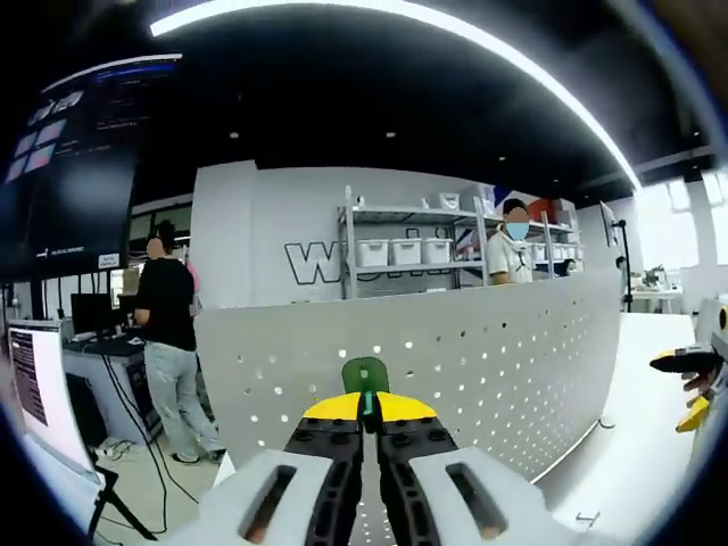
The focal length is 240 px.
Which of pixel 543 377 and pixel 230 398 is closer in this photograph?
pixel 230 398

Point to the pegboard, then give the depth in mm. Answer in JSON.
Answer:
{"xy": [478, 364], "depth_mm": 195}

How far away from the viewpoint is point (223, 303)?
219.1 centimetres

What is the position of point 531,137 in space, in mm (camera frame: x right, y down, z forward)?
(1998, -1724, 1998)

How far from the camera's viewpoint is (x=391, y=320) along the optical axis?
0.177m

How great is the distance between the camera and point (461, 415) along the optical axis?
0.191m

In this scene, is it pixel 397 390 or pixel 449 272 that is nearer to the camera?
pixel 397 390

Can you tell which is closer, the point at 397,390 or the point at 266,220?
the point at 397,390

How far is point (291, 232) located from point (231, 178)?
1.002 m

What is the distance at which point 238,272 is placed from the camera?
7.467ft

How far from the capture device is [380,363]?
124 millimetres

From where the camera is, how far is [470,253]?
9.107 ft

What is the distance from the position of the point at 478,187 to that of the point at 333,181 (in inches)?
69.25

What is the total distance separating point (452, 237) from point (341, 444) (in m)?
3.252

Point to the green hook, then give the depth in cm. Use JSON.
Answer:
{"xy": [365, 377], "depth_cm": 12.0}

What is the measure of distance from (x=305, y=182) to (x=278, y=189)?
33.4 cm

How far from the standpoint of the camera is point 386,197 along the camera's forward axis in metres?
2.844

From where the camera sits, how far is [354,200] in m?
2.752

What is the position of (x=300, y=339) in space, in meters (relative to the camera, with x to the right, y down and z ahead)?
(-0.046, 0.042, 0.163)
